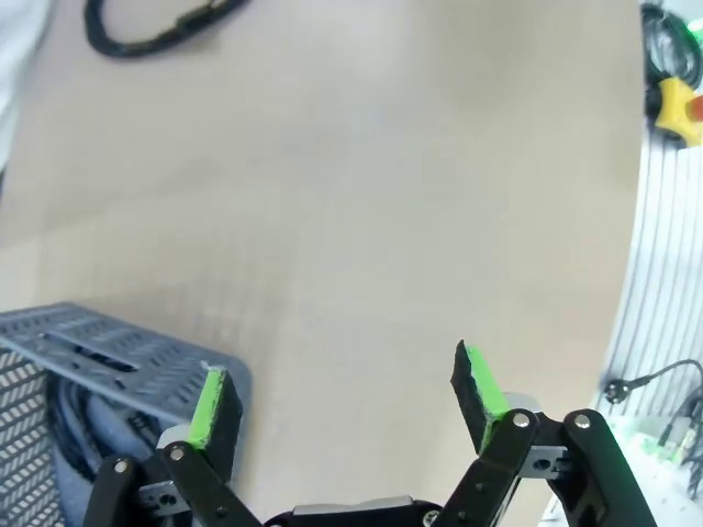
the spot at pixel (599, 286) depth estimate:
30 centimeters
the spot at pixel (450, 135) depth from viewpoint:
29 centimeters
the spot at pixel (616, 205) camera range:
29 centimeters
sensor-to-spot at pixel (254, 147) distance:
28 centimeters
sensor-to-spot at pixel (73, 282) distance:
29 centimeters
